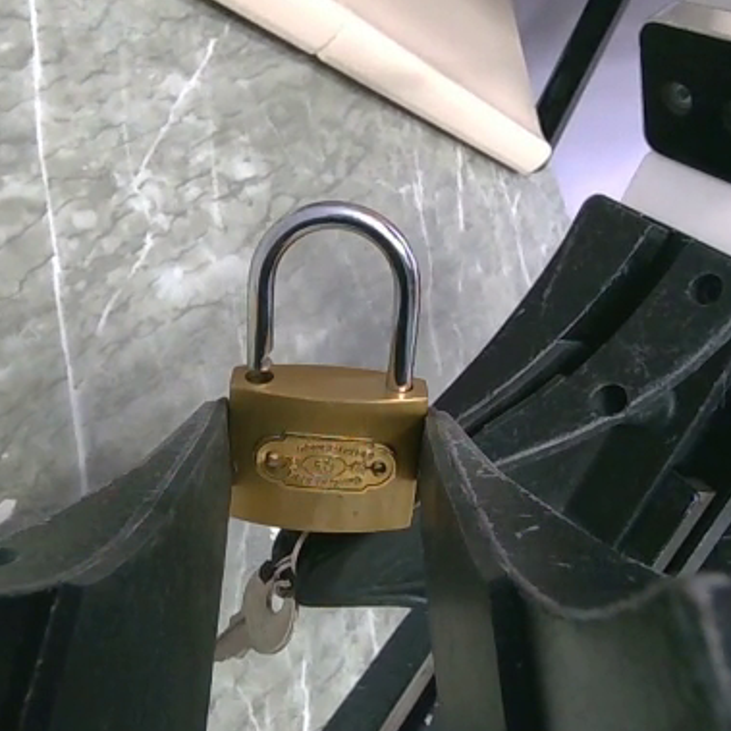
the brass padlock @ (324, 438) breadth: 0.033 m
